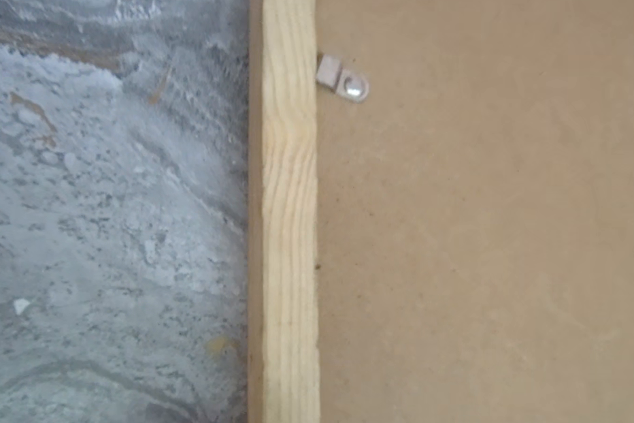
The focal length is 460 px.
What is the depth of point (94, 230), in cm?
12.1
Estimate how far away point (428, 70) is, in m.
0.13
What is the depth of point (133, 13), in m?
0.13
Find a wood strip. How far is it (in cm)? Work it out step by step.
Position in the image: (282, 34)
Edges: (249, 245), (315, 246)
Span in pixels = sqrt((315 - 249)^2 + (246 - 245)^2) = 66 px
Actual span ≈ 1.6 cm
Distance from the camera = focal length * actual span / span in pixels = 460 * 1.6 / 66 = 11.2 cm
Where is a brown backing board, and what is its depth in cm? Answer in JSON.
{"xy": [627, 187], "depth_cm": 14.5}
